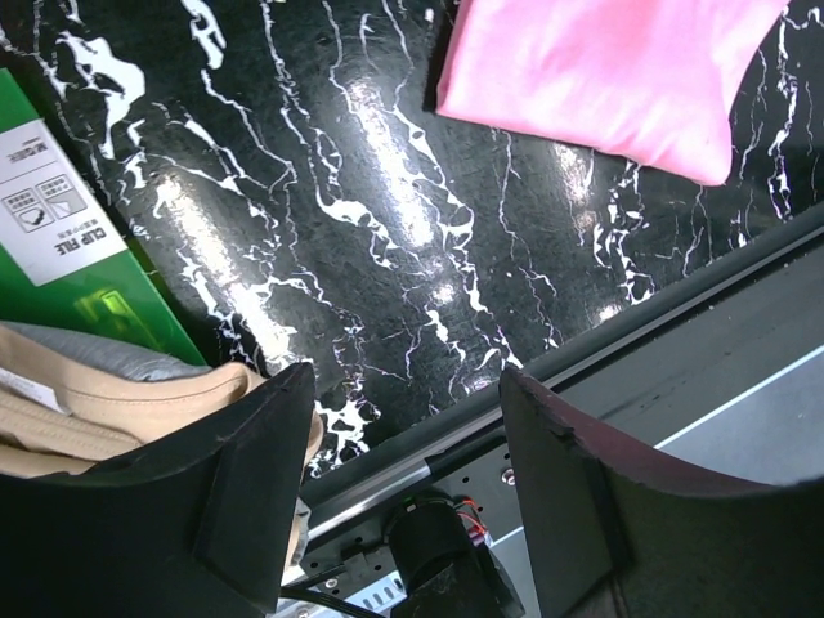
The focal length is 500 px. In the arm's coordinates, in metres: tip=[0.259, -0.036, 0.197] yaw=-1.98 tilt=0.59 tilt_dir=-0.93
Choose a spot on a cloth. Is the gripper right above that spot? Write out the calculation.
Cloth: at (634, 80)
Where the gripper would land: (316, 243)
Offset right in the picture ≈ 0.203 m
Offset up in the picture ≈ 0.100 m
Picture right, in the arm's axes = (cos(yaw), sin(yaw)) = (cos(-1.98), sin(-1.98)) = (-0.398, -0.917)
Picture up, in the arm's axes = (-sin(yaw), cos(yaw)) = (0.917, -0.398)
Move = offset right × picture right + offset up × picture up = 0.203 × (-0.398, -0.917) + 0.100 × (0.917, -0.398) = (0.011, -0.226) m
Goal = tip + move = (0.259, -0.036) + (0.011, -0.226) = (0.270, -0.262) m
Length of the move = √(0.011² + (-0.226)²) = 0.226 m
Lined up (within 0.02 m)? 0.226 ≥ 0.02, so no
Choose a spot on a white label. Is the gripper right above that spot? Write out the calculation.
White label: at (56, 228)
Where the gripper would land: (316, 243)
Offset right in the picture ≈ -0.135 m
Offset up in the picture ≈ 0.020 m
Picture right, in the arm's axes = (cos(yaw), sin(yaw)) = (cos(-1.98), sin(-1.98)) = (-0.398, -0.917)
Picture up, in the arm's axes = (-sin(yaw), cos(yaw)) = (0.917, -0.398)
Move = offset right × picture right + offset up × picture up = -0.135 × (-0.398, -0.917) + 0.020 × (0.917, -0.398) = (0.072, 0.116) m
Goal = tip + move = (0.259, -0.036) + (0.072, 0.116) = (0.331, 0.080) m
Length of the move = √(0.072² + 0.116²) = 0.137 m
Lined up (within 0.02 m)? 0.137 ≥ 0.02, so no
